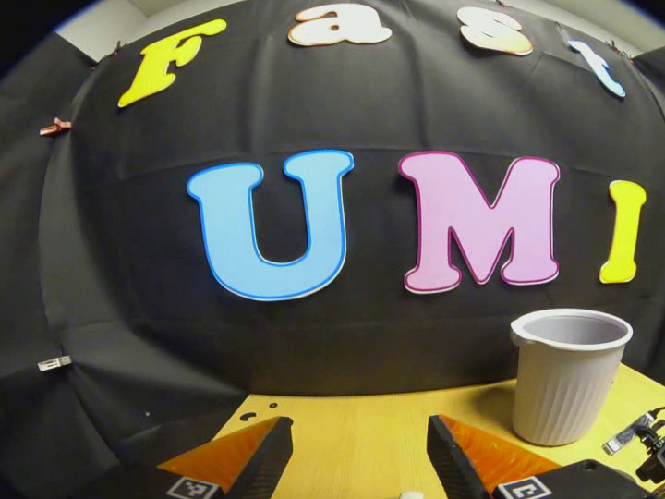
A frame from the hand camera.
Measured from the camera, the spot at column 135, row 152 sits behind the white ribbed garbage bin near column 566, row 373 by 221 mm.
